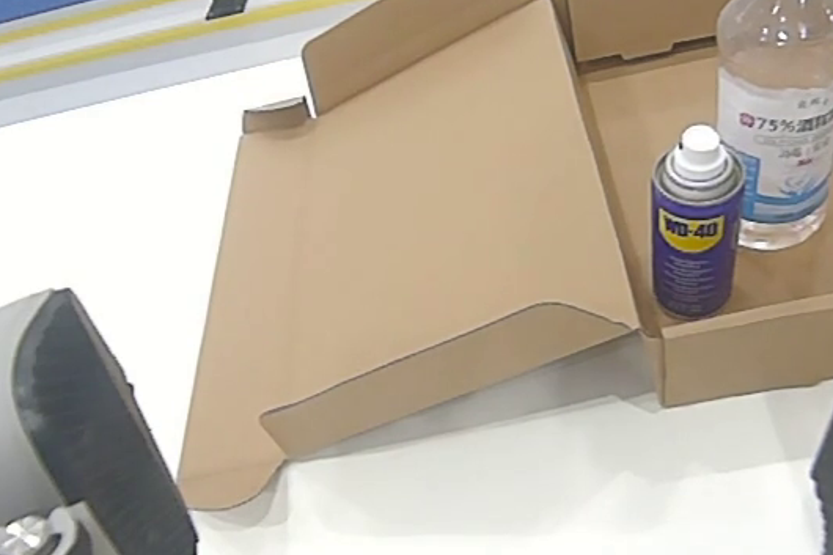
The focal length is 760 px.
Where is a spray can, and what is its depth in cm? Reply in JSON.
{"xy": [695, 191], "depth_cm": 35.3}
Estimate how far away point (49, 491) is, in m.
0.09
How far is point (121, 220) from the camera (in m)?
0.58
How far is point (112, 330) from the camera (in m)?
0.51
